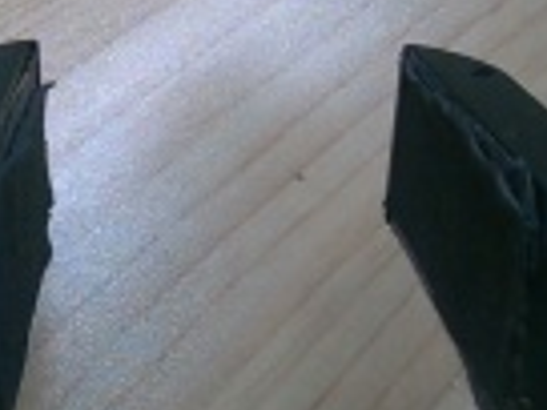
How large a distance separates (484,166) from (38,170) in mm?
48

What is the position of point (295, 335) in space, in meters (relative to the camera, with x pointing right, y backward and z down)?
(0.003, -0.134, 0.019)

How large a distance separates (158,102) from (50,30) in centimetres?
2.2

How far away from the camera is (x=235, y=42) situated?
0.150m

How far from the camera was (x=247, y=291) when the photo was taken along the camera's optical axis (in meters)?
0.135

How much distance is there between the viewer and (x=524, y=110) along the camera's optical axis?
0.094 m

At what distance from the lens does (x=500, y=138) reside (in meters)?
0.088

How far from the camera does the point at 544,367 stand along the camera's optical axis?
0.284ft

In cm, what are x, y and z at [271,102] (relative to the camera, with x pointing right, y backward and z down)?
(-0.1, -14.8, -1.7)

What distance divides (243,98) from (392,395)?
52mm

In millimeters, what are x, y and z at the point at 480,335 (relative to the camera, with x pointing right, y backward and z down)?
(20, -93, 13)

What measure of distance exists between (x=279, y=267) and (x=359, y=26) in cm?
4.9

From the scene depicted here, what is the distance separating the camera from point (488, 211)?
8.8 centimetres

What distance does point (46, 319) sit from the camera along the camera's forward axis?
12.5cm

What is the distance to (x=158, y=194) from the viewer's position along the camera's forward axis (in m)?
0.137

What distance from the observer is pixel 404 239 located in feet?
0.372

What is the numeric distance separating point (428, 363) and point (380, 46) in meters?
0.056
